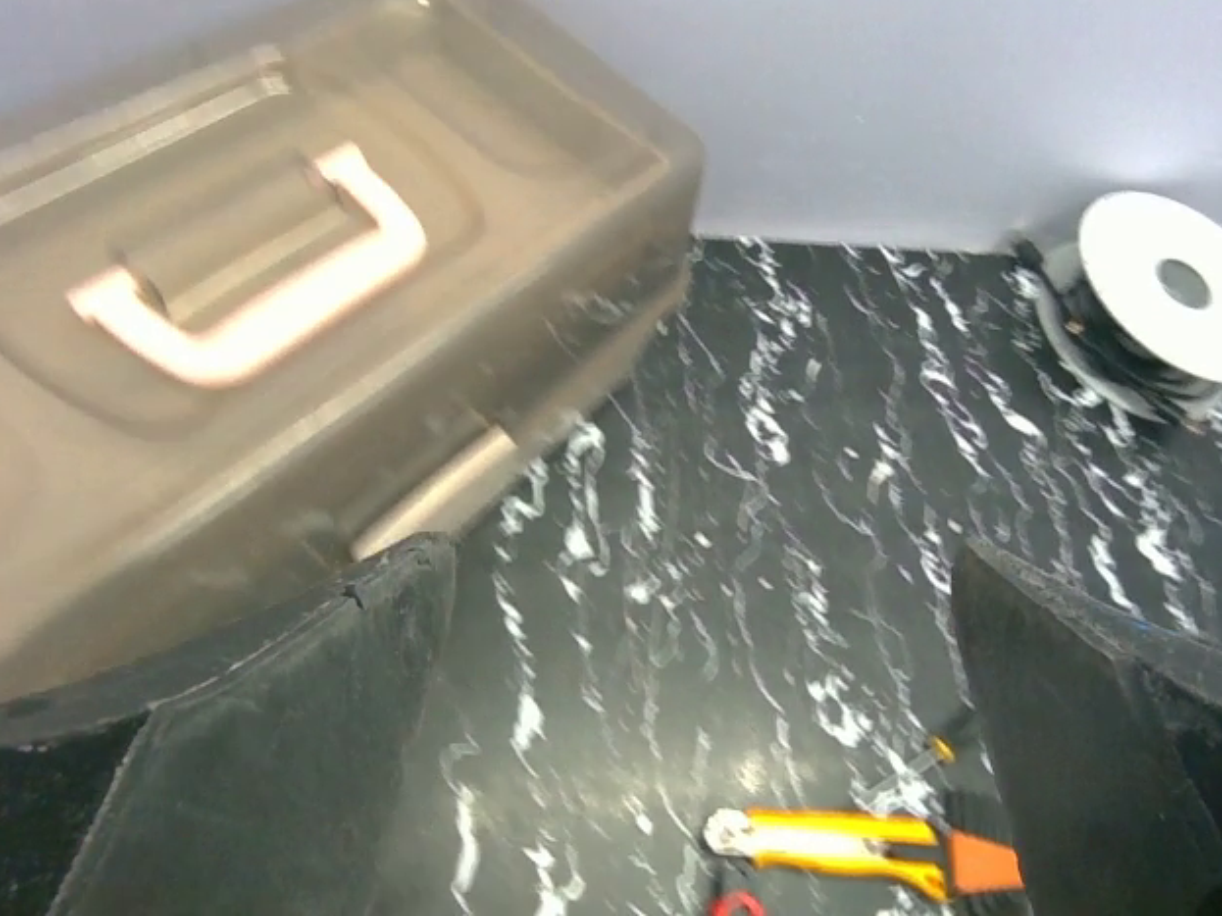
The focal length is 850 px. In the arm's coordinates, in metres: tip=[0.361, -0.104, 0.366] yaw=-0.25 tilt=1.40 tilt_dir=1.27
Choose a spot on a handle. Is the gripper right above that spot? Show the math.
Handle: pixel (216, 357)
Spot straight below the gripper: (514, 806)
Offset right in the image ≈ -0.135 m
Offset up in the image ≈ 0.118 m
Image right, in the arm's axes = (cos(yaw), sin(yaw)) = (cos(-0.25), sin(-0.25)) = (0.969, -0.247)
Image up, in the arm's axes = (-sin(yaw), cos(yaw)) = (0.247, 0.969)
Move = offset right · image right + offset up · image up = -0.135 · (0.969, -0.247) + 0.118 · (0.247, 0.969) = (-0.102, 0.148) m
Target = tip + move = (0.361, -0.104) + (-0.102, 0.148) = (0.259, 0.044) m
Distance to move = √((-0.102)² + 0.148²) = 0.180 m
Lined up (within 0.02 m)? 0.180 ≥ 0.02, so no
